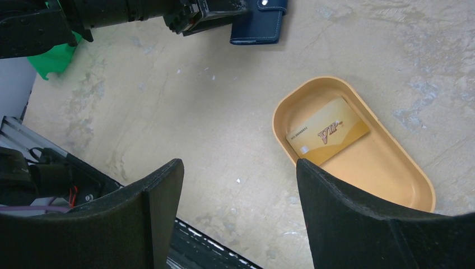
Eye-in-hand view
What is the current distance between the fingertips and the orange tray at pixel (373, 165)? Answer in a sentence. Measured at the fingertips, my distance to the orange tray at pixel (373, 165) is 8.1 in.
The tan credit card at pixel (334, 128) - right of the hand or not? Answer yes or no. yes
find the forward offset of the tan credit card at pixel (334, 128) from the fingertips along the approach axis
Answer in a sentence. Projected onto the approach axis, the distance from the fingertips to the tan credit card at pixel (334, 128) comes to 4.5 in.
